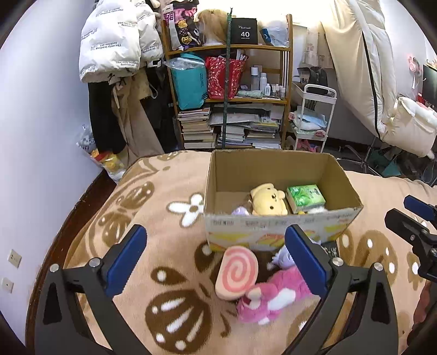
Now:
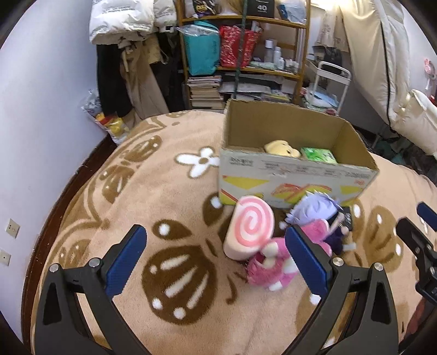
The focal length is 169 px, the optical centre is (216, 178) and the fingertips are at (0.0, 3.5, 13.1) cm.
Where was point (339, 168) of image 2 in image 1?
[319, 215]
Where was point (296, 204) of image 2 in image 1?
[281, 248]
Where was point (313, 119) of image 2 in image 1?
[298, 159]
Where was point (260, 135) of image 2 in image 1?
[246, 180]
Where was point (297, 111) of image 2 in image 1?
[281, 154]
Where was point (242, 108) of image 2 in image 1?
[226, 159]
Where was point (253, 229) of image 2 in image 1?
[239, 277]
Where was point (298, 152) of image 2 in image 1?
[283, 193]
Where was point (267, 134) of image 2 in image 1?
[253, 179]
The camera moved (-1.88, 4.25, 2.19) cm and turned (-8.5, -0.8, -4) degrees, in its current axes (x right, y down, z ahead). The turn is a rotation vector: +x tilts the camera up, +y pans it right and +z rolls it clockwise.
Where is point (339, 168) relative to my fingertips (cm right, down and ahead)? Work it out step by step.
In image 1: (319, 215)
Lens distortion: too large to triangulate
Depth by eye ≈ 16.6 cm
Right of the camera ≈ 15.2 cm
Down from the camera ≈ -1.2 cm
From the fingertips = (right, down, depth) - fingertips = (15.2, -1.2, 16.6) - (0.0, 3.5, 13.1) = (15.2, -4.7, 3.5) cm
Between the fingers? no
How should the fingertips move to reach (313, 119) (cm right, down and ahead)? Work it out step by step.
In image 1: (298, 159)
Lens distortion: too large to triangulate
Depth by eye ≈ 26.5 cm
Right of the camera ≈ 18.3 cm
Down from the camera ≈ -11.0 cm
From the fingertips = (right, down, depth) - fingertips = (18.3, -11.0, 26.5) - (0.0, 3.5, 13.1) = (18.3, -14.5, 13.4) cm
Between the fingers? no
